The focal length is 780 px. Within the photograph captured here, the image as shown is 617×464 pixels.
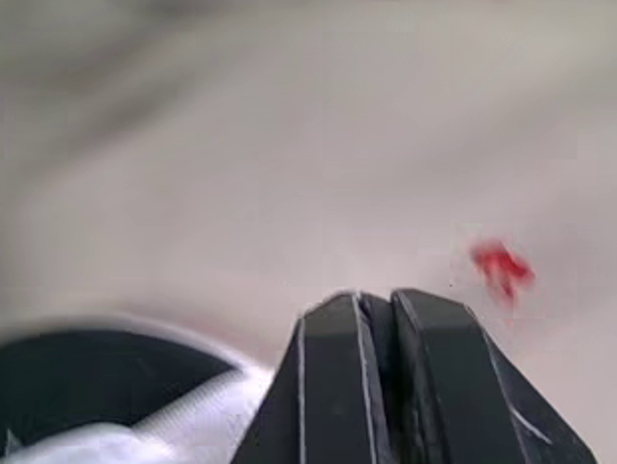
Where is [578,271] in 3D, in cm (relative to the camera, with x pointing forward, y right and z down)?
(14.9, 5.3, 0.8)

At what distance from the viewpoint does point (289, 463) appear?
2.62 inches

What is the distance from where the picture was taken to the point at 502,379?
74 mm

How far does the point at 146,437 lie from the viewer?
123 millimetres

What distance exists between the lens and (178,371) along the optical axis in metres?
0.146

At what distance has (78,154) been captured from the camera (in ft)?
0.661

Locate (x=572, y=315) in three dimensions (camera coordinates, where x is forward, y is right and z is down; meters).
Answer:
(0.146, 0.051, 0.016)

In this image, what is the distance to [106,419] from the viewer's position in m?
0.142

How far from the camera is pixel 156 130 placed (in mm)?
199

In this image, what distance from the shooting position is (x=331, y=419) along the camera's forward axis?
2.75 inches

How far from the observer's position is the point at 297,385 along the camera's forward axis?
75 mm
